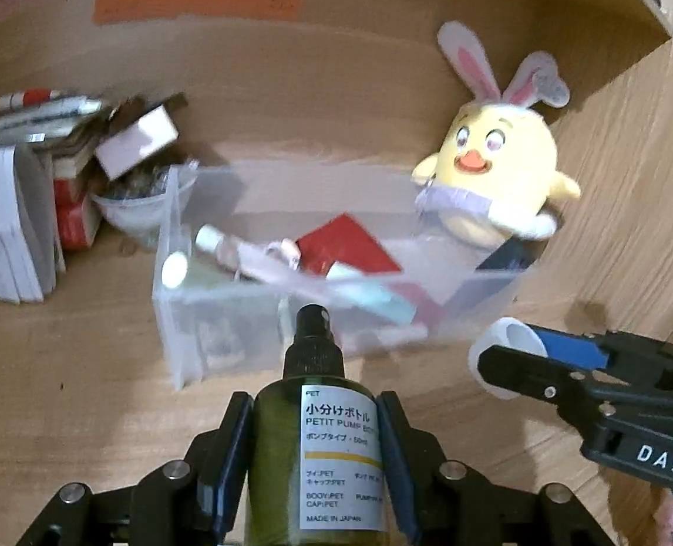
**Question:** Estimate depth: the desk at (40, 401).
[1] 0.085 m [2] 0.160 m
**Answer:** 2

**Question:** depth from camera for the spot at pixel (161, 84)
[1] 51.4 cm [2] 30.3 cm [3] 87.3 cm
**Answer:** 2

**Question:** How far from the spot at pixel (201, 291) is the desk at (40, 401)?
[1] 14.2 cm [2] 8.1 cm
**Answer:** 1

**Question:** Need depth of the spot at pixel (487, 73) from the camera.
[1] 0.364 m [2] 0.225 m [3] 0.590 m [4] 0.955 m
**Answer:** 1

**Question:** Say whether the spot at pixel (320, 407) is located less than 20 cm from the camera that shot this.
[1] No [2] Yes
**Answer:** 2

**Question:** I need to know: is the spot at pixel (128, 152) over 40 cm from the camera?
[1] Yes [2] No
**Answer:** 2

